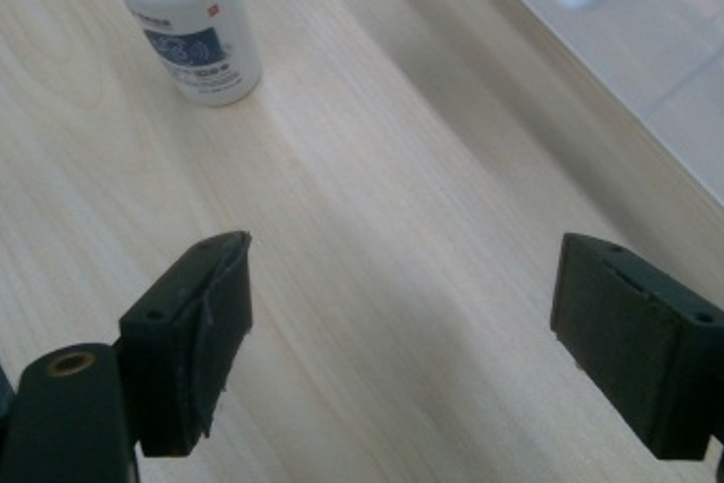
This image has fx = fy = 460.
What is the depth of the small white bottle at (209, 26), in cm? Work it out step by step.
Physical span ~ 2.6 cm
Endpoints: (153, 45), (244, 15)
Span in pixels = sqrt((244 - 153)**2 + (45 - 15)**2) = 96 px
Depth = focal length * physical span / span in pixels = 460 * 2.6 / 96 = 12.5 cm
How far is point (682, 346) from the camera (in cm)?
6.5
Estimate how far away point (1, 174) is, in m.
0.148
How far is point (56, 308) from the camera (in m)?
0.139
